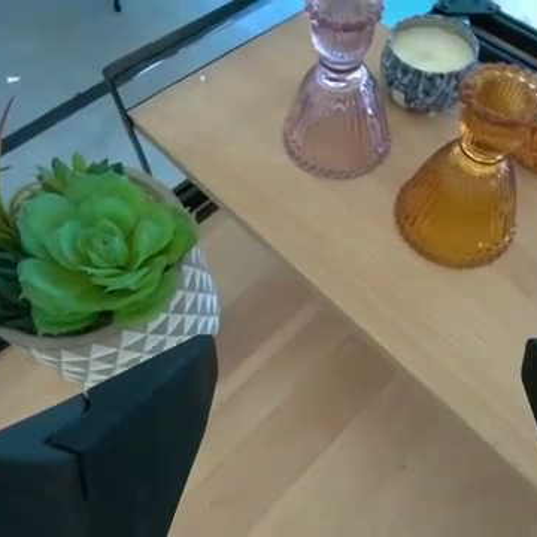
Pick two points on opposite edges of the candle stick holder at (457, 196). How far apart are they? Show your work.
Physical size ≈ 10.3 cm
Edges: (442, 262), (497, 64)
Size in the image = √((497 − 442)² + (262 − 64)²) = 205 px
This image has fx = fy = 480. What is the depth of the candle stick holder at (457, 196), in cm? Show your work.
Distance = focal length × physical size ÷ size in the image = 480 × 10.3 ÷ 205 = 24.1 cm
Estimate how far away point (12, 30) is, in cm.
197.0
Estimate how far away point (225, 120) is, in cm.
31.8
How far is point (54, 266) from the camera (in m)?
0.251
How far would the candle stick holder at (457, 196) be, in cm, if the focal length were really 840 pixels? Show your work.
Distance = focal length × physical size ÷ size in the image = 840 × 10.3 ÷ 205 = 42.2 cm
